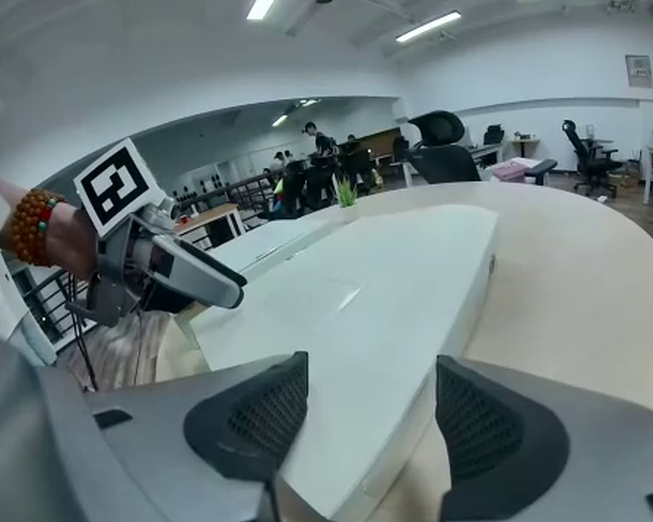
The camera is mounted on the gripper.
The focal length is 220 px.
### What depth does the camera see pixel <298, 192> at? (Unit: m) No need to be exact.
2.99

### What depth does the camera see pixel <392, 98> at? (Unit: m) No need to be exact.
4.53

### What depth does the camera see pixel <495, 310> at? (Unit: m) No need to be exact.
0.19

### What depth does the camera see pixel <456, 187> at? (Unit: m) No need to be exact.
0.66

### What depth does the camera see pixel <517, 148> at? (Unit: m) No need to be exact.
2.94

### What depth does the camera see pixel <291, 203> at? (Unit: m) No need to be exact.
2.96

